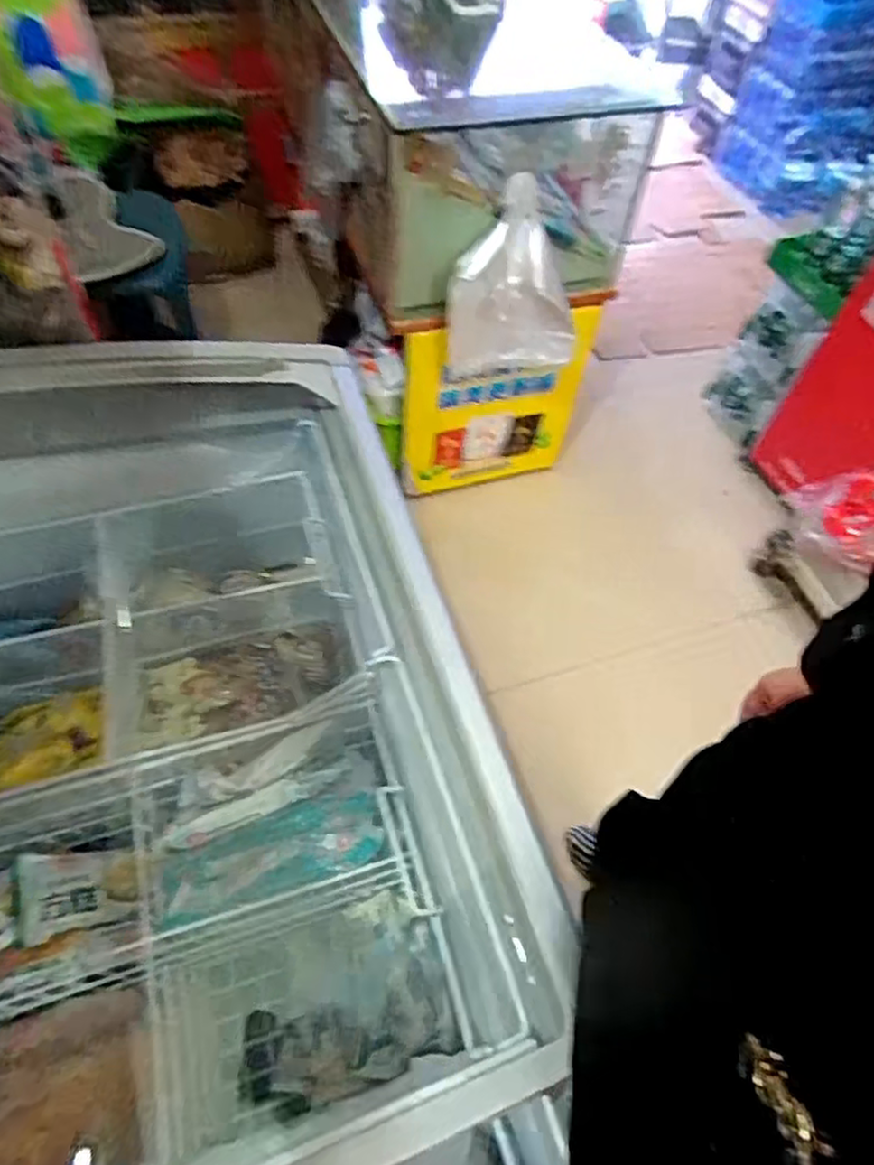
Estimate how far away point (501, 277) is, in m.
1.29
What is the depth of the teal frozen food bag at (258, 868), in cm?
68.8
